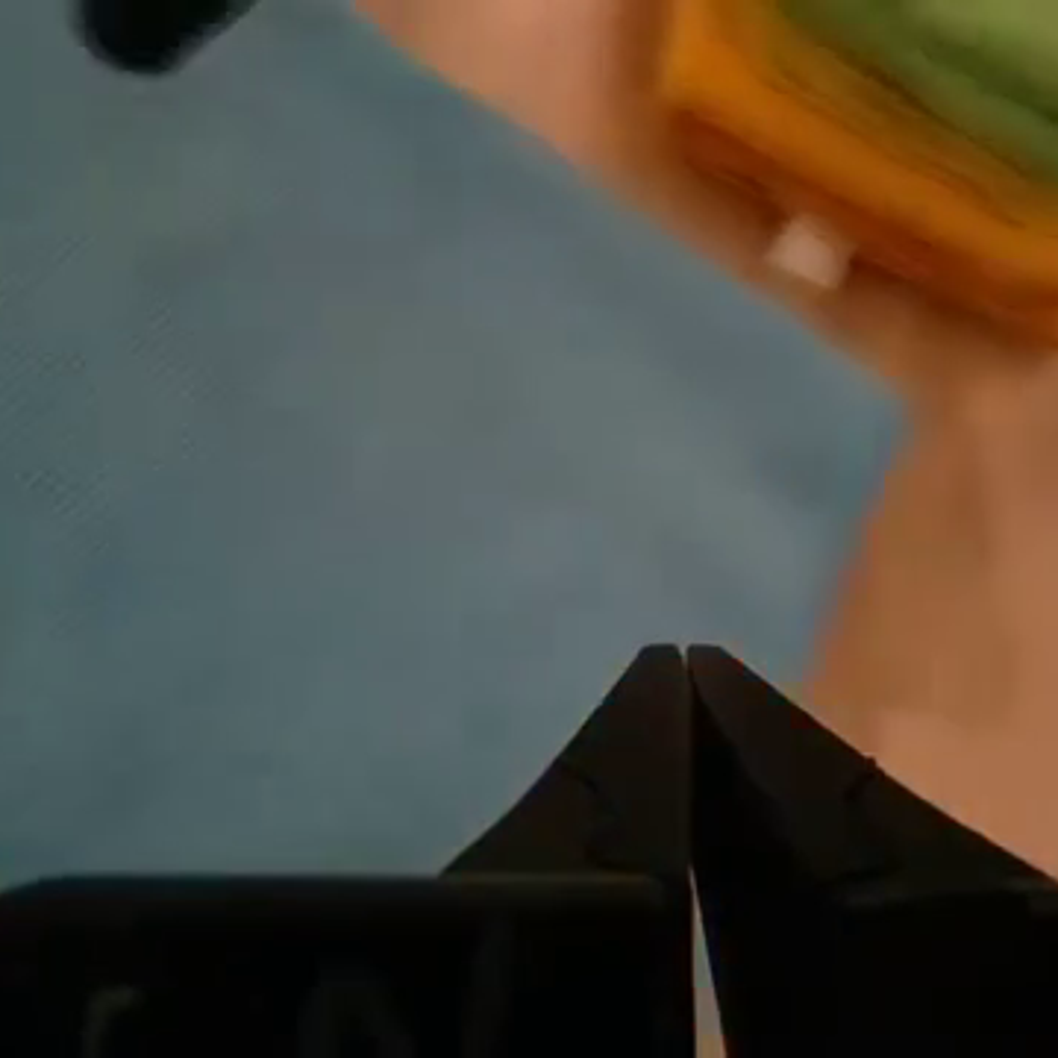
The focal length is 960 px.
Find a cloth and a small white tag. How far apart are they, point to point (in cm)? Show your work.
Cloth: at (233, 436), depth ≈ 17.4 cm
Small white tag: at (809, 254), depth ≈ 27.5 cm
Difference across the image ≈ 14.2 cm
Depth difference = 27.5 − 17.4 = 10.1 cm
Distance = √(difference across the image² + depth difference²) = √(14.2² + 10.1²) = 17.4 cm
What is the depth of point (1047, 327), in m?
0.299
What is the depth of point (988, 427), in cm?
28.1
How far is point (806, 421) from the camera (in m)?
0.245
